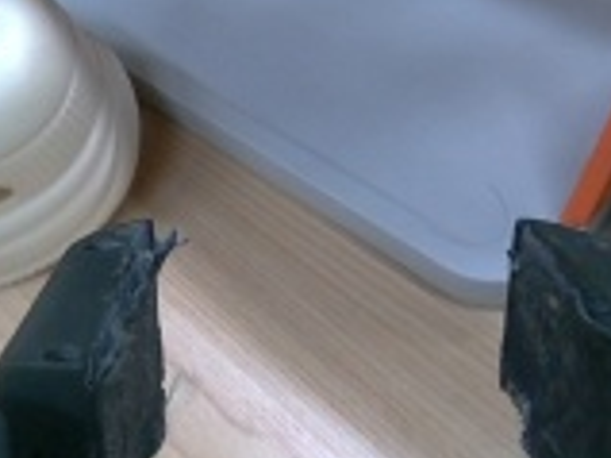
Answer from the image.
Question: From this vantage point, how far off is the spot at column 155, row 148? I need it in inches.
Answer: Roughly 11.2 in.

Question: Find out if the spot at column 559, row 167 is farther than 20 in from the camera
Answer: No.

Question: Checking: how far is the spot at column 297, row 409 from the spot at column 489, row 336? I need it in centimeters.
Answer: Roughly 5.4 cm.

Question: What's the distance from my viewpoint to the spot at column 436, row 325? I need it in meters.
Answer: Roughly 0.228 m.

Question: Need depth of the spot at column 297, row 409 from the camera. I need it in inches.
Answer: Roughly 8.6 in.

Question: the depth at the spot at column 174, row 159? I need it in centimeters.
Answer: Roughly 28.1 cm.

